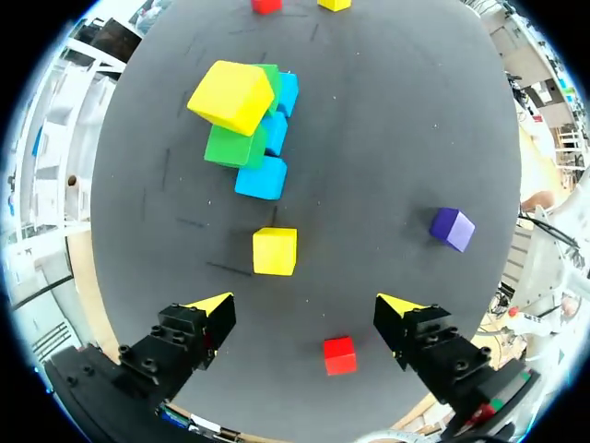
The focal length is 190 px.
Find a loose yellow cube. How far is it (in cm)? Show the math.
Pixel: (275, 252)
Edge pixels: (253, 251), (296, 251)
Size in the image = 296 - 253 = 43 px
Actual size ~ 3.1 cm
Depth = focal length * actual size / size in the image = 190 * 3.1 / 43 = 13.7 cm
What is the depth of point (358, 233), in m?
0.165
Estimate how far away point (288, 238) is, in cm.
13.5
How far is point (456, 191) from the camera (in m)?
0.154
